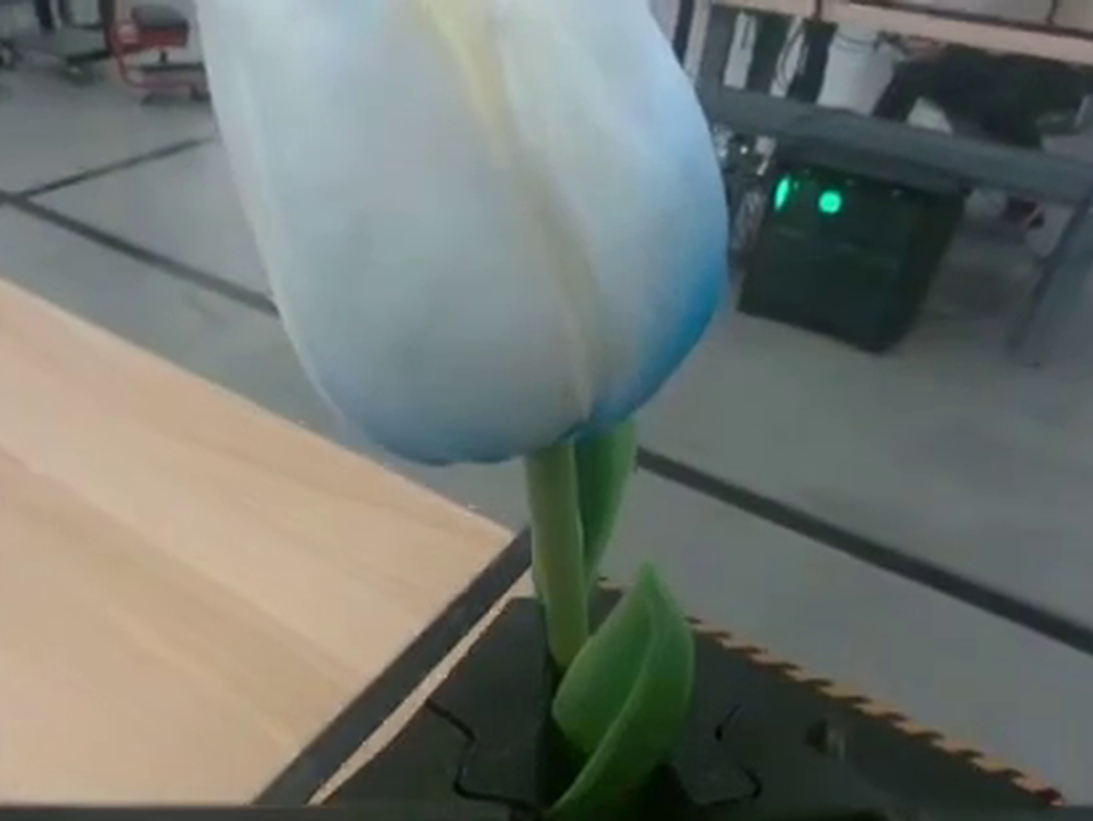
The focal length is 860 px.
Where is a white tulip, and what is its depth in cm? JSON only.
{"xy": [482, 213], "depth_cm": 7.2}
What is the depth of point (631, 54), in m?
0.073
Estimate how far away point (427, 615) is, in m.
0.299
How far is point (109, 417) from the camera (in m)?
0.382
